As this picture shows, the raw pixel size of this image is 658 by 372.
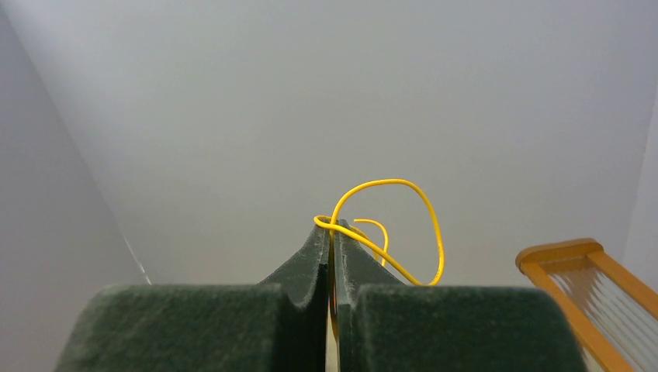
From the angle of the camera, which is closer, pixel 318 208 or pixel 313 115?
pixel 313 115

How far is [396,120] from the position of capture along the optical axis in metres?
0.609

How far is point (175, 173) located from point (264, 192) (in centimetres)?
22.8

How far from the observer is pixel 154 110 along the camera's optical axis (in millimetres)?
725

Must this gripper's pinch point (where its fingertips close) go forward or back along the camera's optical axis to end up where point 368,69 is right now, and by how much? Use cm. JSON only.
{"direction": "forward", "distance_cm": 42.8}

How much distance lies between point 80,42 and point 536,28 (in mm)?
852

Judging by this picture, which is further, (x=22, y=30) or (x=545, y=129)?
(x=22, y=30)

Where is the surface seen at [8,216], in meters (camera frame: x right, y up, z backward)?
(-0.688, -0.053, -0.701)

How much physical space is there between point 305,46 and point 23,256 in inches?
29.57

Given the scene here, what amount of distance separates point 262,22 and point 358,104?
217 millimetres

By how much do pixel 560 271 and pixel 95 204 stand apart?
40.74 inches

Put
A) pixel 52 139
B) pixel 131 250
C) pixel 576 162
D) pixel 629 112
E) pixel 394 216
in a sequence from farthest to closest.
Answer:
pixel 131 250 → pixel 52 139 → pixel 394 216 → pixel 576 162 → pixel 629 112

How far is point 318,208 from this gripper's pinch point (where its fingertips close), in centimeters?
59.6

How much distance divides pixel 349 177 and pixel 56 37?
26.85 inches

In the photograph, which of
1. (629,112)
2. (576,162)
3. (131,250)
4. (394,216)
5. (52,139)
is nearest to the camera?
(629,112)

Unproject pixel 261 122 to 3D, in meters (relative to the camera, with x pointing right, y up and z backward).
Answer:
(-0.149, 0.139, -0.675)

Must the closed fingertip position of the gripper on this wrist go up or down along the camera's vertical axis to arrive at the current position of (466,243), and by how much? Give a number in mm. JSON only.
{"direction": "down", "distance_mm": 93}

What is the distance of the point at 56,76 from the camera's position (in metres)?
0.747

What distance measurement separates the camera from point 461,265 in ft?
2.384

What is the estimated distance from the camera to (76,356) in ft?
0.100

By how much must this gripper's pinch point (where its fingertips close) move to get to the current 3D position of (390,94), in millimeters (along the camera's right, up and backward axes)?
(98, 186, -440)

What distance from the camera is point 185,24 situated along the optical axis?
0.617m

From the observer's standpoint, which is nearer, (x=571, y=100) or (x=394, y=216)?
(x=571, y=100)

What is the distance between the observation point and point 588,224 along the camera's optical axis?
619 mm

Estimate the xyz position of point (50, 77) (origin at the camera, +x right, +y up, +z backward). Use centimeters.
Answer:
(-64.3, 25.9, -75.3)

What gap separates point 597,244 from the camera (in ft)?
1.421

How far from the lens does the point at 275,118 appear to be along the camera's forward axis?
2.178 feet
